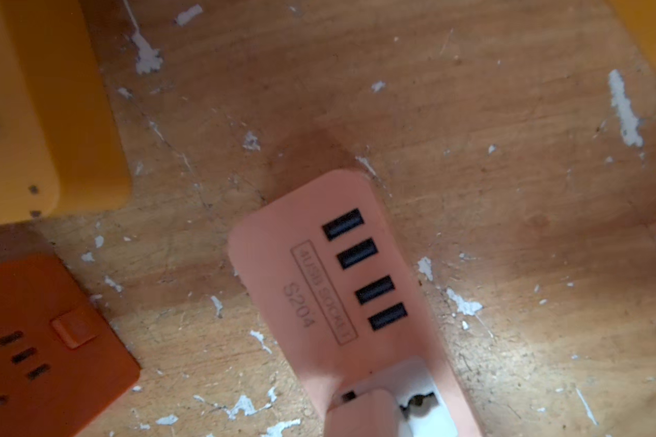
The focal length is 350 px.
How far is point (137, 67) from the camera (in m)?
0.120
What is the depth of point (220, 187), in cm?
13.1
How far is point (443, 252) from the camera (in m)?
0.138
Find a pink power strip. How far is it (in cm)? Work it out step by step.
Pixel: (329, 279)
Opposite edges: (298, 378), (429, 308)
Size in the image = √((429 - 298)² + (378 - 308)²) = 149 px
True size ≈ 4.7 cm
Depth = focal length · true size / size in the image = 350 · 4.7 / 149 = 11.0 cm
